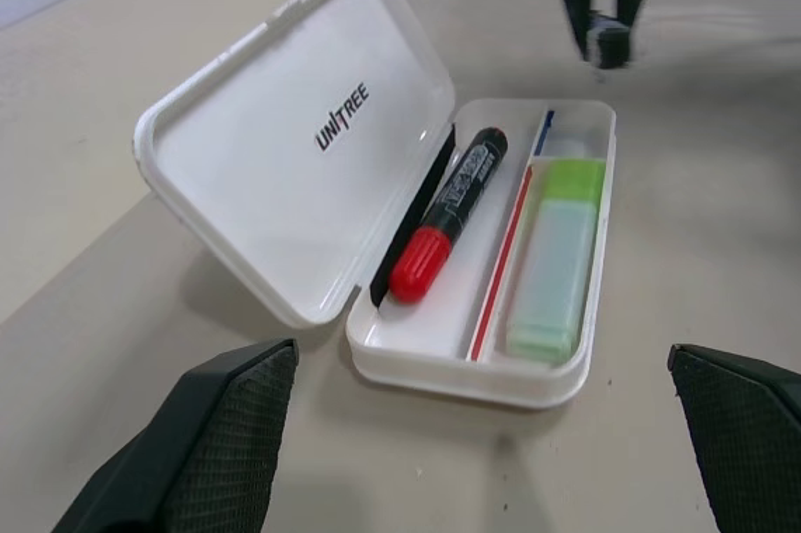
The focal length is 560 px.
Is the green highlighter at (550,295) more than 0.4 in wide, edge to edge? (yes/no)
yes
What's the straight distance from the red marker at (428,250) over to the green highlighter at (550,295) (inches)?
about 2.1 in
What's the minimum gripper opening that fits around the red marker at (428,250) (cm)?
about 1.6 cm
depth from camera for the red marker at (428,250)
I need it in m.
about 0.228 m
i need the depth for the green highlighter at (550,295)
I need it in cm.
about 20.8 cm
